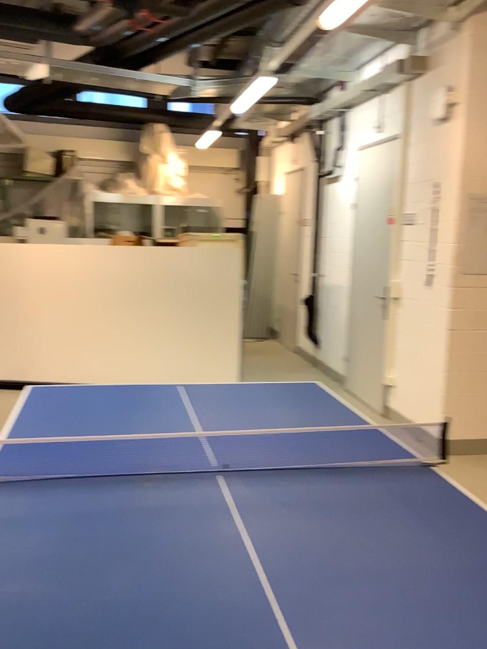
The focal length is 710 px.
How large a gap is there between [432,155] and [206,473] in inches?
133

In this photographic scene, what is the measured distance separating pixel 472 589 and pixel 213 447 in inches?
38.7

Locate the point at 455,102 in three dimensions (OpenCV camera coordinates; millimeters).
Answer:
(1420, -1489, 4770)

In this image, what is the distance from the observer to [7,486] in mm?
2152

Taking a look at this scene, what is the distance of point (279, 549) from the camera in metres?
1.78

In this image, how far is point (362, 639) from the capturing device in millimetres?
1404

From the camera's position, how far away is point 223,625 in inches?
56.4

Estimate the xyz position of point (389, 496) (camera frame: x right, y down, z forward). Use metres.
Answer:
(0.44, 0.52, 2.15)

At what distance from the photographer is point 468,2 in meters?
4.42

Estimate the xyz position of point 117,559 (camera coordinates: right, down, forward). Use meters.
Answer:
(-0.30, 0.57, 1.70)

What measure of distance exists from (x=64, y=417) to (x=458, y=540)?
1.63 metres

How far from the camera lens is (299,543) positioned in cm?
182

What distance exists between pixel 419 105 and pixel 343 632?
422cm

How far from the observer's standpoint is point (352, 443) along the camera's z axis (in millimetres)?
2445

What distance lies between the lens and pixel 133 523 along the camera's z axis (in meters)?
1.91

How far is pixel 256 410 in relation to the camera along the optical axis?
306 cm
